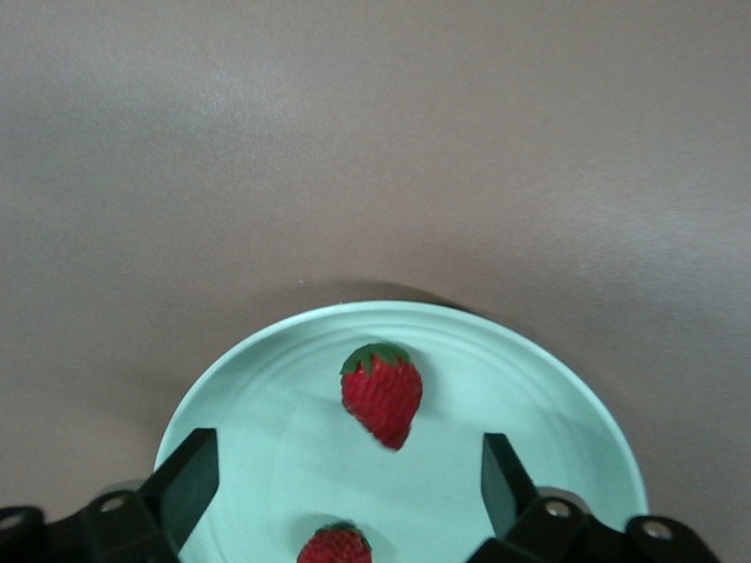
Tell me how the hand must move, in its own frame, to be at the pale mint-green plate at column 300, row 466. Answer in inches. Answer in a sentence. It's 1.0 inches left, 0.8 inches down and 1.4 inches forward in the gripper's frame.
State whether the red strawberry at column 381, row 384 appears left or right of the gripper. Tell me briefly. Right, no doubt.
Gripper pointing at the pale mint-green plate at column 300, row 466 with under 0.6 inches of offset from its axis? Nope
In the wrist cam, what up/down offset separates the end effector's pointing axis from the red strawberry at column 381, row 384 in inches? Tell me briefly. 1.0 inches up.
